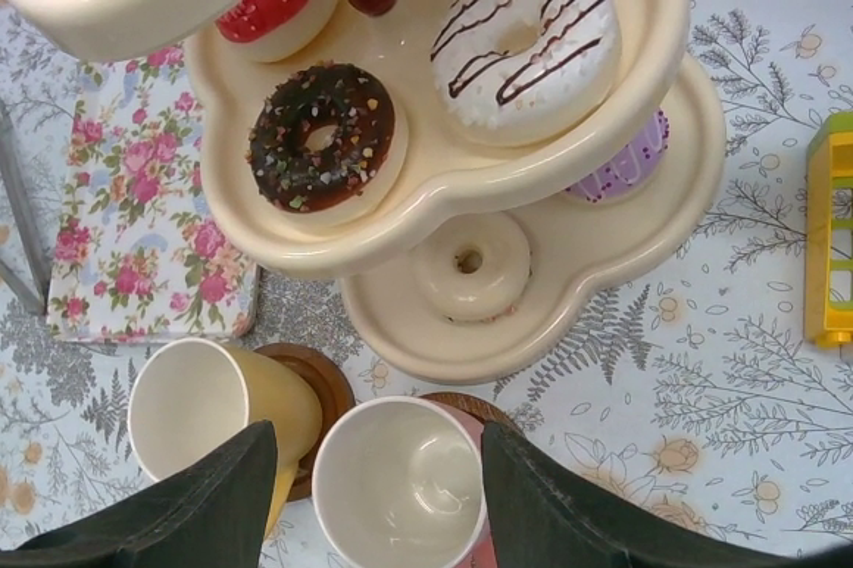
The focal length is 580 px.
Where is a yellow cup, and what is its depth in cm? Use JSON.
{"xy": [200, 390], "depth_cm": 34.2}
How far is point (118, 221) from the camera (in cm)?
49.3
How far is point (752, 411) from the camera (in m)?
0.30
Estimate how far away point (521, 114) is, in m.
0.20
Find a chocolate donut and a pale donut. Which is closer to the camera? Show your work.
Chocolate donut: at (302, 180), depth: about 22.6 cm
Pale donut: at (515, 96), depth: about 19.6 cm
Depths: 19.6 < 22.6
Answer: pale donut
